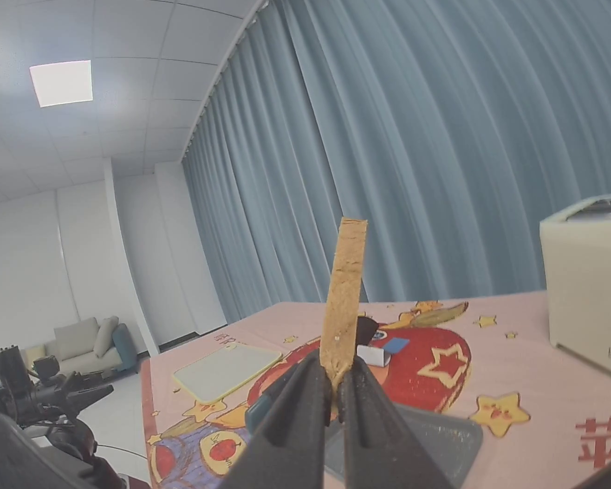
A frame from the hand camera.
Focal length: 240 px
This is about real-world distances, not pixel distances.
Q1. How far is pixel 307,151 to pixel 226,198? Roughly is fine.
A1. Somewhere around 1.4 m.

Q2. If I'm looking through this camera, how far away is pixel 226,198? Roughly is fine.
A2. About 2.5 m from the camera.

Q3. nearer the camera? pixel 220,59 or pixel 258,75
A3. Pixel 258,75 is the nearer one.

Q4. Tell me the distance from the viewpoint to pixel 531,222. Roughly is fine.
A4. About 0.6 m from the camera.

Q5. Is the distance from the camera to pixel 454,402 greater than the distance to pixel 307,151?
A5. No

Q6. what is distance of pixel 328,167 to the camera
Roughly is fine.
A6. Roughly 1.3 m.

Q7. Pixel 531,222 from pixel 258,75, distance? Roughly is fine.
A7. It's about 2.0 m.

